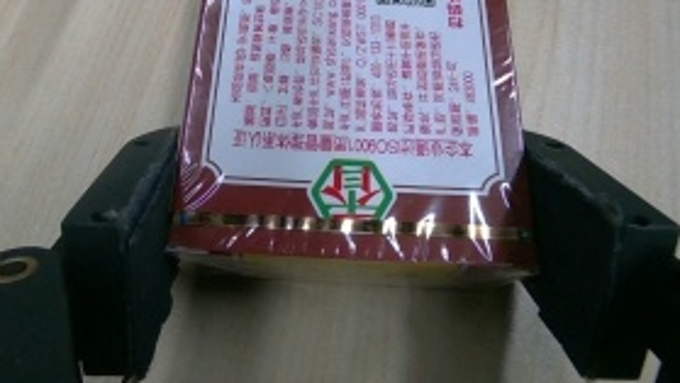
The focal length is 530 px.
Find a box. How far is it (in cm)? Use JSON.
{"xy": [354, 179], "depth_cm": 7.5}
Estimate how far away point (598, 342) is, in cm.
6.6
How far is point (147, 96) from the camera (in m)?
0.119
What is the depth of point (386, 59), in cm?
8.2
